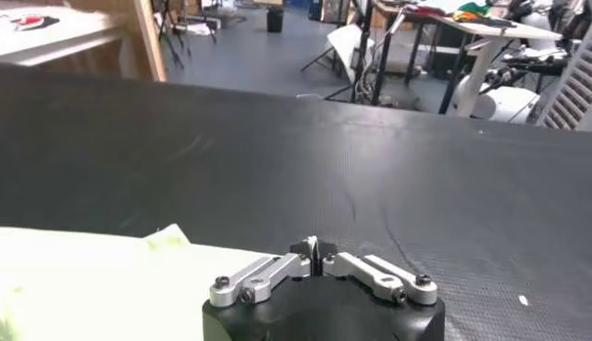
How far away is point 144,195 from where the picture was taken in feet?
0.910

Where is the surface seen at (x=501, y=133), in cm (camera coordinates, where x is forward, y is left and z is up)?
(42.4, -28.7, 5.9)

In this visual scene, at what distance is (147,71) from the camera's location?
1.019 metres

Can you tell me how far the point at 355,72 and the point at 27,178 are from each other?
2.062 meters

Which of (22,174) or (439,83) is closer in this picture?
(22,174)

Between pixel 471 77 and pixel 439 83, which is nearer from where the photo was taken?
pixel 471 77

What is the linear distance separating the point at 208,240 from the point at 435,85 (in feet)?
10.971

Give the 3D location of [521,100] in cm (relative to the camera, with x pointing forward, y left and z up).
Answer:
(224.0, -166.3, 55.7)

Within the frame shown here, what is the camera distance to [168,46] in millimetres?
3543

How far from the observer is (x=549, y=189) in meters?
0.320

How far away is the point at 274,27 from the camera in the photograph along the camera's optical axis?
473.6 centimetres

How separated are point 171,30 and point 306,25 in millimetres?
2365

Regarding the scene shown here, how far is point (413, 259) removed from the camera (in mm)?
236

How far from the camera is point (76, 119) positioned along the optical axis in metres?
0.387

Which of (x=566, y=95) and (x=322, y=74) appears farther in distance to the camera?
(x=322, y=74)

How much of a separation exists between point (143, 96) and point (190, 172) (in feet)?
0.714

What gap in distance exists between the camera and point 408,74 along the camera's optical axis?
121.58 inches

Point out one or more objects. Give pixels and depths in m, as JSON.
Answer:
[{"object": "green fabric", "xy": [92, 288], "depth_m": 0.201}]
